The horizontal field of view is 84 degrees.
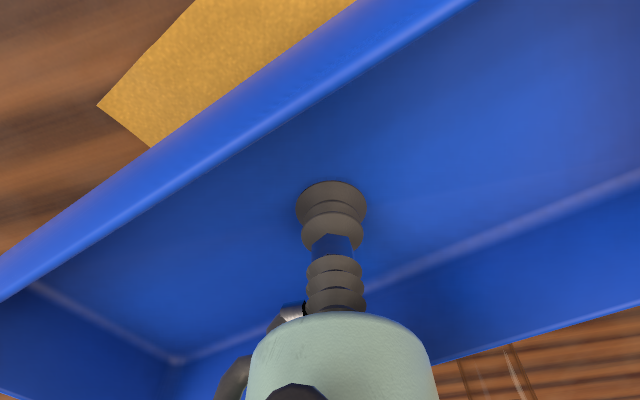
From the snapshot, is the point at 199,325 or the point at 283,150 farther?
the point at 199,325

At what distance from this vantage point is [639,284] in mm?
98

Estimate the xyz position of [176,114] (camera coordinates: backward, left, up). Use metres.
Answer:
(-0.204, 0.082, 0.049)

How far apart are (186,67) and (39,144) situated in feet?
0.363

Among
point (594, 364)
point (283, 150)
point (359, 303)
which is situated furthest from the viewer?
point (594, 364)

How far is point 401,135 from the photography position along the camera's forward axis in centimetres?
10.8

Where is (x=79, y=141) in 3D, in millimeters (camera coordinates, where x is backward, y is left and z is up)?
(-215, 146, 35)

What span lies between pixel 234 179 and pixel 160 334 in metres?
0.106

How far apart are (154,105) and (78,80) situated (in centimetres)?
4.0

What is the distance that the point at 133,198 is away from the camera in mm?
77

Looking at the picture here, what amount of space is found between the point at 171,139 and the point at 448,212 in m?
0.094

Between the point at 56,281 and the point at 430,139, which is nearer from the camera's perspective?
the point at 430,139

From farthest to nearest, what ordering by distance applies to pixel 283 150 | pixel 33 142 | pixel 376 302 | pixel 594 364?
1. pixel 594 364
2. pixel 33 142
3. pixel 376 302
4. pixel 283 150

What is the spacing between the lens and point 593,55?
93 mm

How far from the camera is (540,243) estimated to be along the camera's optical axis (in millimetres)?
122

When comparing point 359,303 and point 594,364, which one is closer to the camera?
point 359,303

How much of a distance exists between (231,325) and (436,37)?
148 millimetres

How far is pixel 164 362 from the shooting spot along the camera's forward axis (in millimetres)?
184

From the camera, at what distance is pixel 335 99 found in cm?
10.0

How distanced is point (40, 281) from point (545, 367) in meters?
0.473

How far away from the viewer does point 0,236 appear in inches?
10.41

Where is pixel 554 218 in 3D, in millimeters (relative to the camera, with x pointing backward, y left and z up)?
(-124, -82, -6)

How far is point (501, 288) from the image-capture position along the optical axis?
0.390ft
